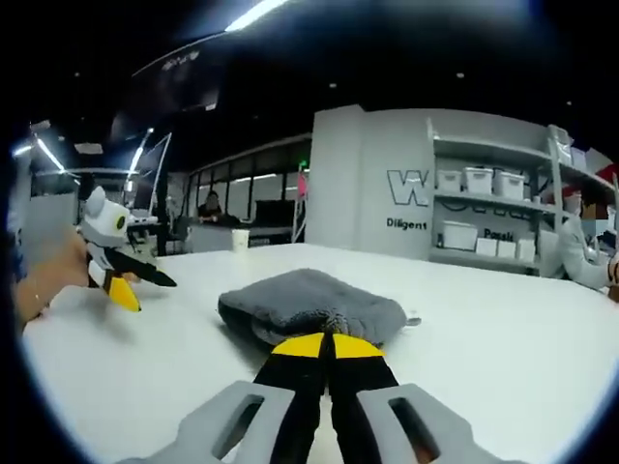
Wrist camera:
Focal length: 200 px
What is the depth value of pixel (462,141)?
approx. 4.8ft
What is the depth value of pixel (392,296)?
approx. 1.3ft
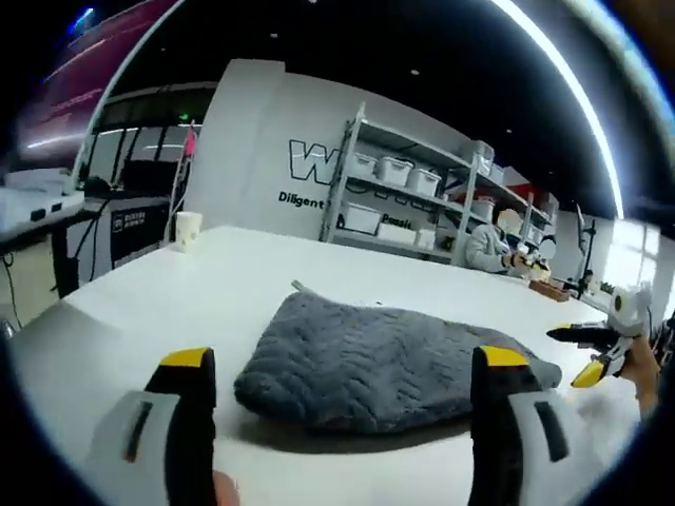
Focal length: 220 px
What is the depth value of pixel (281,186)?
approx. 7.9ft
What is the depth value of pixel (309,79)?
approx. 7.0ft
